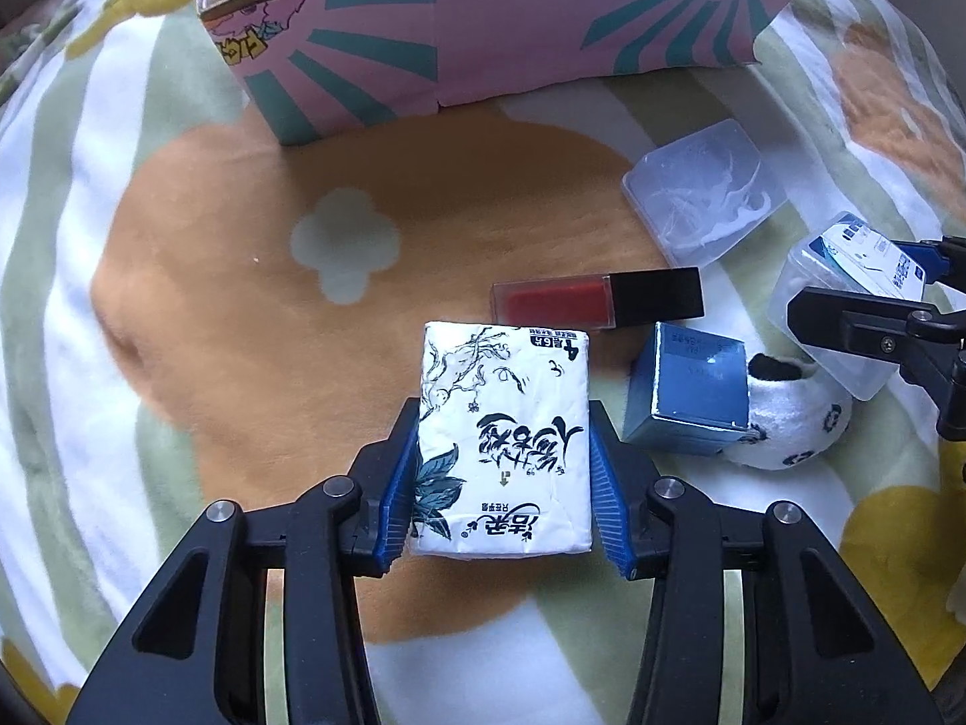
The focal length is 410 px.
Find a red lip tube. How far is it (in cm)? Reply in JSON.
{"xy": [591, 303], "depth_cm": 13.6}
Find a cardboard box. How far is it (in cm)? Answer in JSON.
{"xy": [373, 35], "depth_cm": 11.5}
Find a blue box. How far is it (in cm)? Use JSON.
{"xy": [688, 397], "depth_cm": 11.6}
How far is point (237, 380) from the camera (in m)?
0.121
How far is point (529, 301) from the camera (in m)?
0.135
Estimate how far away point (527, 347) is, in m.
0.104
